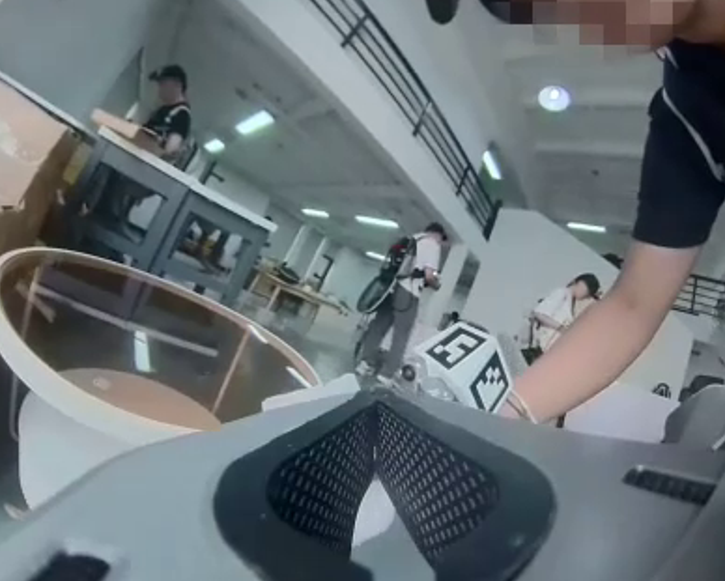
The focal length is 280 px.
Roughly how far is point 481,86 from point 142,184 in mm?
5516

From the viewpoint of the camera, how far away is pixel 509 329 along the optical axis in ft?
14.739

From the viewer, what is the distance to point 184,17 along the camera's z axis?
2054 millimetres

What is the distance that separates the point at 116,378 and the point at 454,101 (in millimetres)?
5220

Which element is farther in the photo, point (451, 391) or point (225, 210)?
point (225, 210)

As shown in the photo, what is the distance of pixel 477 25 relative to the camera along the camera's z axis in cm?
334.8

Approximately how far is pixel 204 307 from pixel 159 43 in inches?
173.96

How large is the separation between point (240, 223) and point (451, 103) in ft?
14.399

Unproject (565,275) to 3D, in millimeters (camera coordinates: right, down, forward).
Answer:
(3542, -171, 4273)

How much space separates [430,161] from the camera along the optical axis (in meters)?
3.633

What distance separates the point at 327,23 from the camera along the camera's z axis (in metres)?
2.231

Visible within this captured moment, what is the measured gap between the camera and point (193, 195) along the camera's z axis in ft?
3.203

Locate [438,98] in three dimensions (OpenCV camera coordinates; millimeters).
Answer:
(1200, -2987, 3660)

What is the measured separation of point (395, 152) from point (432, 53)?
1994 mm

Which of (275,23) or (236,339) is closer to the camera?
(236,339)

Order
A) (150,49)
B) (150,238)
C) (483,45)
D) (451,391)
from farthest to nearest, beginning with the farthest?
1. (483,45)
2. (150,49)
3. (150,238)
4. (451,391)

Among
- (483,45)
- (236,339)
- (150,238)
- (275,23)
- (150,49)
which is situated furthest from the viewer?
(483,45)

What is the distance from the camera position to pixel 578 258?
4.230 metres

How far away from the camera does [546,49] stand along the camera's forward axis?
130.25 inches

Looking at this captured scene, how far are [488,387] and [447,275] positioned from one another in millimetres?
4801

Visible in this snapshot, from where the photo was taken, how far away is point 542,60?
3.548 m

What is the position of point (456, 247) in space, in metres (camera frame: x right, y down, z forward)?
(1.739, -0.767, 4.938)
